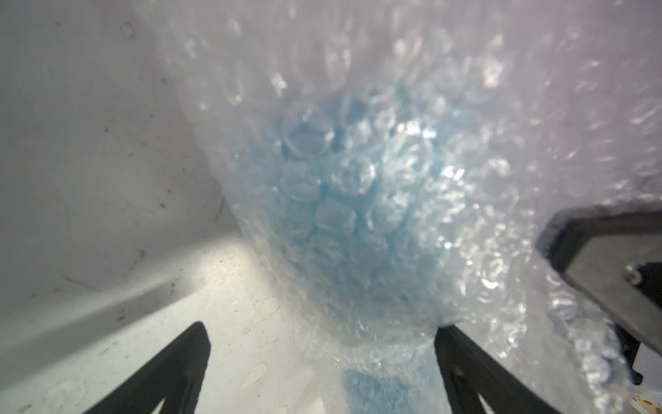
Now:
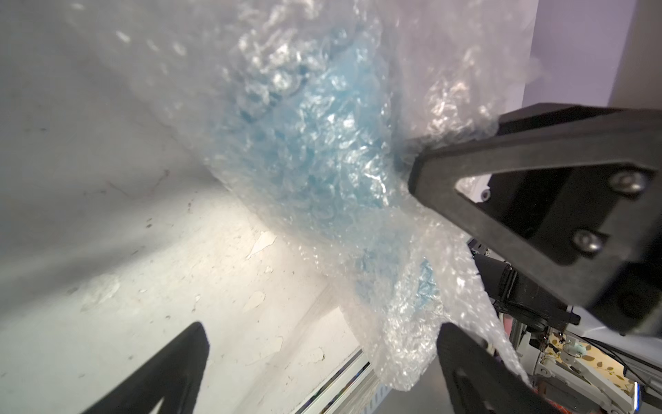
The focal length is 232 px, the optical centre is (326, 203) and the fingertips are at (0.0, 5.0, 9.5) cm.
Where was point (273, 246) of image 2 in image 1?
[278, 312]
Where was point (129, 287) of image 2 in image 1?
[99, 390]
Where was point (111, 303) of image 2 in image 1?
[77, 412]
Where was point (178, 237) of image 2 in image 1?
[160, 324]
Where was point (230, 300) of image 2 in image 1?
[226, 380]
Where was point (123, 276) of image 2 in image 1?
[91, 380]
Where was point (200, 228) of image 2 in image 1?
[187, 309]
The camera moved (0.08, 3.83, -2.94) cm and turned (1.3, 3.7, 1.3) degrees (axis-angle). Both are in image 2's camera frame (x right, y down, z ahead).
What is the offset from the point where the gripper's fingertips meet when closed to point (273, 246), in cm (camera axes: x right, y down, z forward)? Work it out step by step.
Same point in image 1: (278, 312)
Lens distortion: small
With the camera's turn undone = (278, 312) rotated by (-1.3, -3.7, -1.3) degrees = (264, 322)
Disparity in y = 322 − 246 = 76 px
Pixels from centre = 322 − 203 = 119 px
Depth = (focal length × move down − pixels from centre × move ahead) / disparity = (232 × 3.83 − 119 × (-2.94)) / 76 = (888.56 − (-349.86)) / 76 = 1238.42 / 76 = 16.3 cm
Right of the camera ≈ -3.7 cm
Down from the camera ≈ 2.8 cm
Offset = (right, down, depth) − fingertips = (-3.7, 2.8, 16.3) − (0.0, 5.0, 9.5) = (-3.7, -2.2, 6.8) cm
Between the fingers? no
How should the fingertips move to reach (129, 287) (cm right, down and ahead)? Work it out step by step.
Same point in image 1: (99, 390)
Lens distortion: small
With the camera's turn undone = (99, 390) rotated by (-1.3, -3.7, -1.3) degrees = (67, 418)
Disparity in y = 418 − 287 = 131 px
Pixels from centre = 418 − 203 = 215 px
Depth = (focal length × move down − pixels from centre × move ahead) / disparity = (232 × 3.83 − 215 × (-2.94)) / 131 = (888.56 − (-632.1)) / 131 = 1520.66 / 131 = 11.6 cm
Right of the camera ≈ -9.9 cm
Down from the camera ≈ 3.9 cm
Offset = (right, down, depth) − fingertips = (-9.9, 3.9, 11.6) − (0.0, 5.0, 9.5) = (-9.9, -1.1, 2.1) cm
Between the fingers? no
